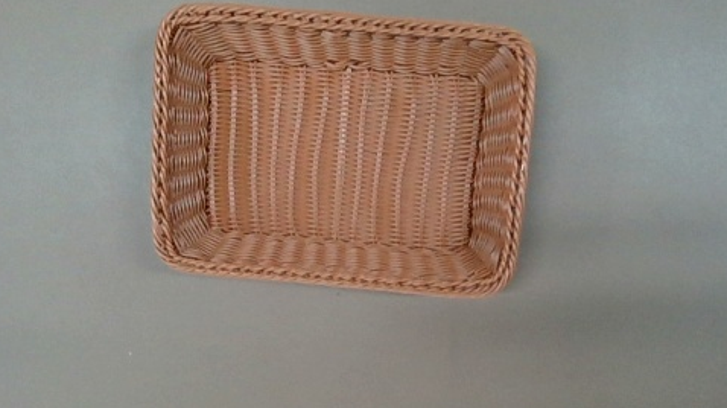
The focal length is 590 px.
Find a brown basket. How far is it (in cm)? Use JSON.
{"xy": [344, 19], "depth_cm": 52.7}
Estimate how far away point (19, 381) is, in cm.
65.4
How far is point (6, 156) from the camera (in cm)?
61.7
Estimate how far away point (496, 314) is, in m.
0.624
